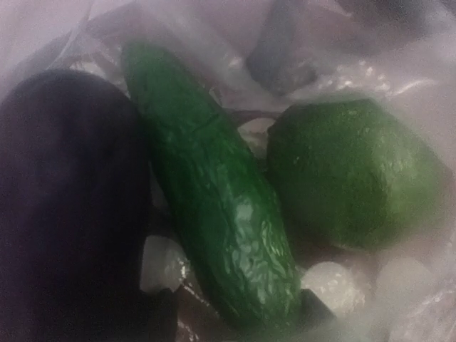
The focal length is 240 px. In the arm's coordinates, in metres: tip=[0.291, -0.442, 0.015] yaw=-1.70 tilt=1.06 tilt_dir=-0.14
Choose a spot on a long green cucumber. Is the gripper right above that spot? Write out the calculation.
Long green cucumber: at (214, 192)
Spot straight below the gripper: (236, 302)
Gap right in the image ≈ -0.008 m
Gap up in the image ≈ 0.027 m
Image right, in the arm's axes = (cos(yaw), sin(yaw)) = (cos(-1.70), sin(-1.70)) = (-0.129, -0.992)
Image up, in the arm's axes = (-sin(yaw), cos(yaw)) = (0.992, -0.129)
Move = gap right · image right + gap up · image up = -0.008 · (-0.129, -0.992) + 0.027 · (0.992, -0.129) = (0.028, 0.004) m
Target = tip + move = (0.291, -0.442) + (0.028, 0.004) = (0.319, -0.438) m
Length of the move = √(0.028² + 0.004²) = 0.028 m
Lined up (within 0.02 m)? 0.028 ≥ 0.02, so no
